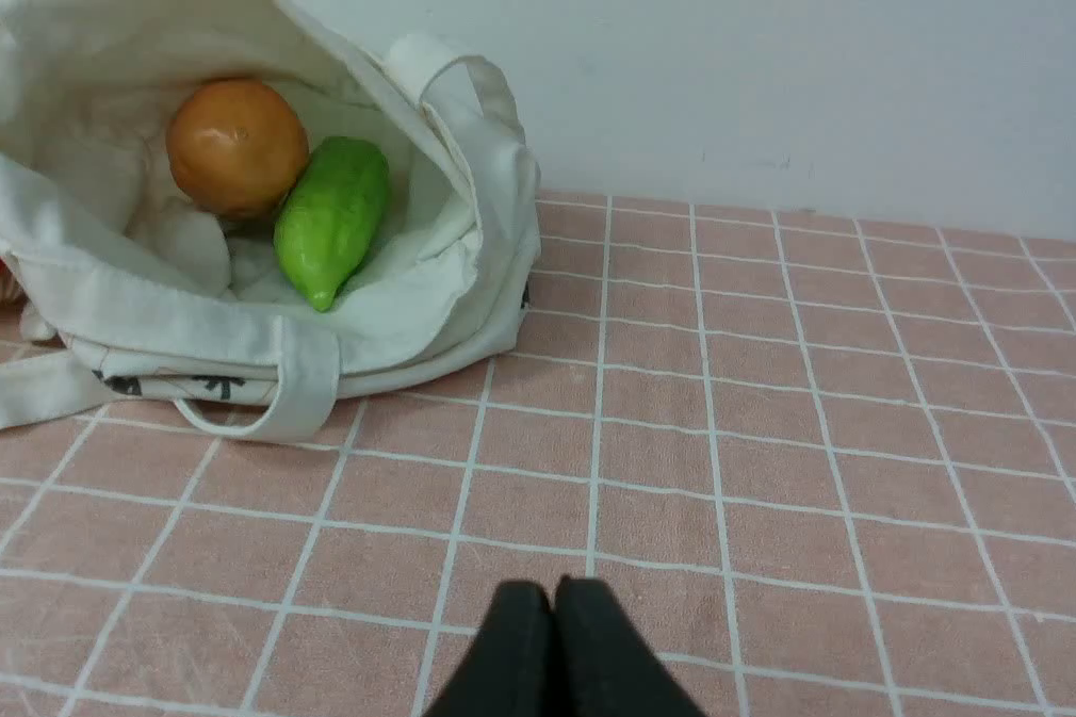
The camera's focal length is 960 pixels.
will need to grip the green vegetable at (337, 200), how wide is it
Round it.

4 cm

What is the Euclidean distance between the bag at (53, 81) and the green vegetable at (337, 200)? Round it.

11 cm

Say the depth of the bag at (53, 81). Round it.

35 cm

